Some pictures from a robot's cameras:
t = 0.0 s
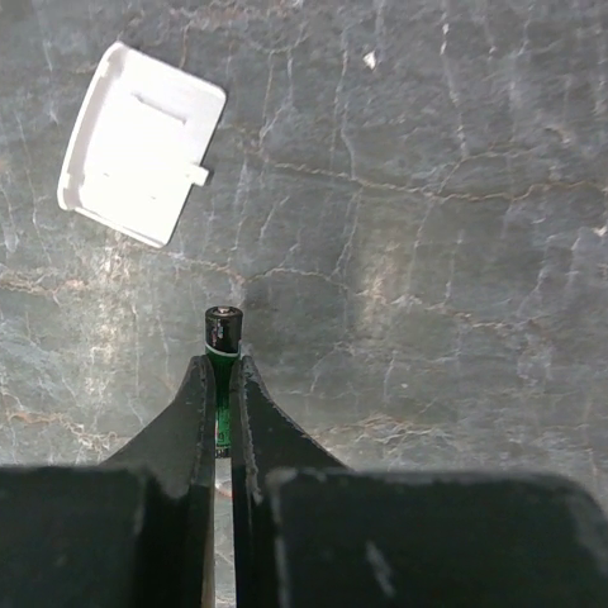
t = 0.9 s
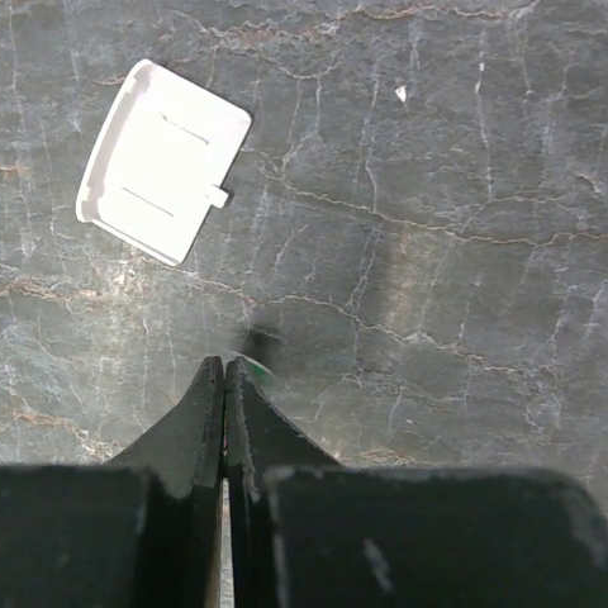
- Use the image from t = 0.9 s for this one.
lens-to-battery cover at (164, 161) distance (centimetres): 15.6
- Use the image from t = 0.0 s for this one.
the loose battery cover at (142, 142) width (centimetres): 4.1
